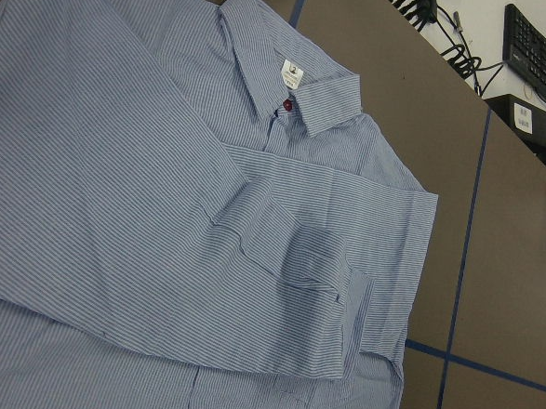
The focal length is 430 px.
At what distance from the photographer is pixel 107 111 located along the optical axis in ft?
1.075

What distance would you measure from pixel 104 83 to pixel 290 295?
0.836ft

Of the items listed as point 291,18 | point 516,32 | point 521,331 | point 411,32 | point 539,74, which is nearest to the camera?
point 291,18

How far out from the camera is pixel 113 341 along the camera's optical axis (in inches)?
12.59

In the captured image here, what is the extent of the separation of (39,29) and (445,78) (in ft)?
1.756

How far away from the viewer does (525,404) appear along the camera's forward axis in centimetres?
74.7

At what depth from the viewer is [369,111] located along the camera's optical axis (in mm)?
525

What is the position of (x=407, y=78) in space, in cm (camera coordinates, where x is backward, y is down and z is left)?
(-57.7, -16.7, -17.8)

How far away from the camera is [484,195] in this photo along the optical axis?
2.261 ft

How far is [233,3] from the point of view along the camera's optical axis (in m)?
0.398

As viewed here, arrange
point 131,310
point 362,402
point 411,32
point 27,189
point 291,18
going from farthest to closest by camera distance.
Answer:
1. point 411,32
2. point 362,402
3. point 291,18
4. point 131,310
5. point 27,189

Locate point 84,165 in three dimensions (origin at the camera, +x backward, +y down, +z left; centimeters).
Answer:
(-31.5, -2.8, 13.8)

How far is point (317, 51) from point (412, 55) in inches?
7.29

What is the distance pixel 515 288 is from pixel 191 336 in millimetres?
618

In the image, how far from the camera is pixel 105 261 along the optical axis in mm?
317

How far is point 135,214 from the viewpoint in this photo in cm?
33.2

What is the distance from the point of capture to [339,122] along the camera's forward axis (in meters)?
0.471

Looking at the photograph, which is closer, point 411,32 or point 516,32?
point 411,32

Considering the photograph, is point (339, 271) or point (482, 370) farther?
point (482, 370)

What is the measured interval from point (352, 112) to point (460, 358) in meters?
0.398

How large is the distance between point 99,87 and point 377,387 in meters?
0.432

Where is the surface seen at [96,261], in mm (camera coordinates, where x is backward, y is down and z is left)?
(-314, 42, 129)
